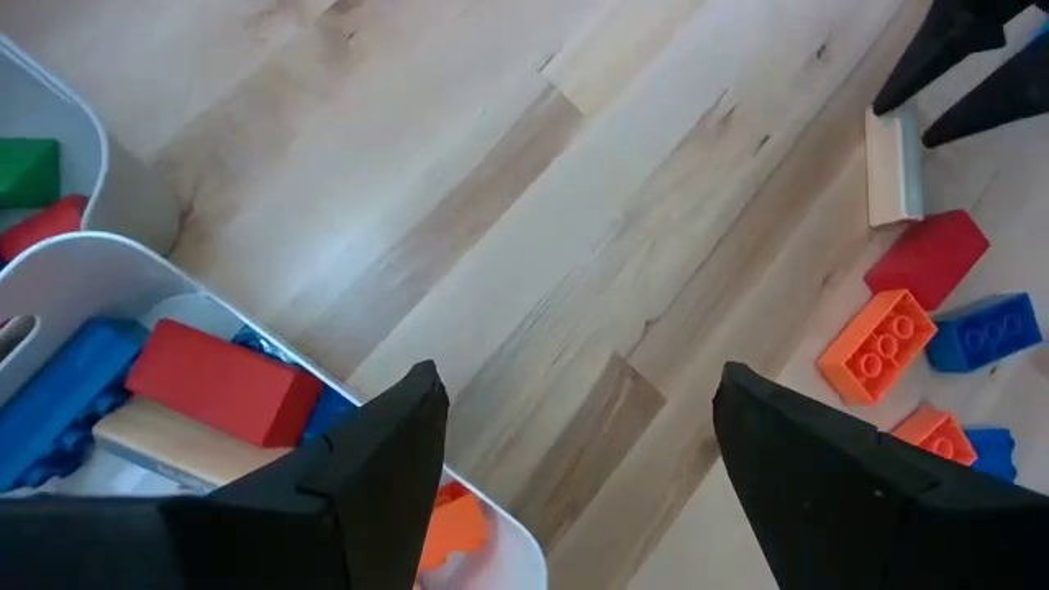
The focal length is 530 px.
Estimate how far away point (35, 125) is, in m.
0.222
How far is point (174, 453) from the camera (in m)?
0.195
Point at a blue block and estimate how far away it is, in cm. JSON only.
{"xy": [68, 408], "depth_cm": 18.9}
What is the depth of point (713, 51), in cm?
31.0
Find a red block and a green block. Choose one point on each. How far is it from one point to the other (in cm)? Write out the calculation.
Red block: pixel (222, 381), depth ≈ 19.3 cm
Green block: pixel (25, 169), depth ≈ 20.5 cm
Offset in the image plane ≈ 11.6 cm
Depth offset = 20.5 - 19.3 = 1.2 cm
Distance = √(offset in the image plane² + depth offset²) = √(11.6² + 1.2²) = 11.7 cm
